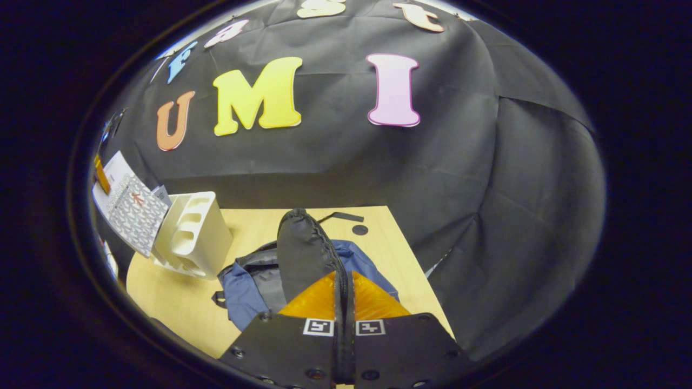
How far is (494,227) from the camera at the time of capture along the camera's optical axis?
543 millimetres

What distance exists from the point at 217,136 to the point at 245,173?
0.216m

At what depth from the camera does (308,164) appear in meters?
0.578

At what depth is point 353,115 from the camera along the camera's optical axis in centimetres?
47.5

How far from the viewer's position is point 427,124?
0.483 meters

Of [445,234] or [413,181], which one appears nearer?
[413,181]

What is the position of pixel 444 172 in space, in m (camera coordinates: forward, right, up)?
(0.585, 0.389, 0.168)

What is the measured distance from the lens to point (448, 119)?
1.522 ft

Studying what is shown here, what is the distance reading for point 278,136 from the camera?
518 millimetres

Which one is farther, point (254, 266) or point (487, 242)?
point (487, 242)

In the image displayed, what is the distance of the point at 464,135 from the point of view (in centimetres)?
49.2

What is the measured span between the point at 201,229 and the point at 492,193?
3.406 ft

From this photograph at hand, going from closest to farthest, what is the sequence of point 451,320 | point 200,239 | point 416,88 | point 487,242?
1. point 200,239
2. point 416,88
3. point 487,242
4. point 451,320

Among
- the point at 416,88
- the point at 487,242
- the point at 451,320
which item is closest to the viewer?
the point at 416,88

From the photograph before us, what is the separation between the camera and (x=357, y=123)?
489mm

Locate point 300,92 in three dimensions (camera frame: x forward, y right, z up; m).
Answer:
(0.428, -0.131, 0.420)

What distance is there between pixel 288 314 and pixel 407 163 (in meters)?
0.622

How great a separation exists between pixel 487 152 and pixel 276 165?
2.730ft

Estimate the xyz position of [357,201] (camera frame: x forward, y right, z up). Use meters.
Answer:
(0.705, 0.058, 0.046)

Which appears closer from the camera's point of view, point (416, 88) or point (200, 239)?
point (200, 239)

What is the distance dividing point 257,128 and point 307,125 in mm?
182

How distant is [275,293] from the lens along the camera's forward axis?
36.7 centimetres

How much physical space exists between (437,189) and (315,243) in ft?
2.055
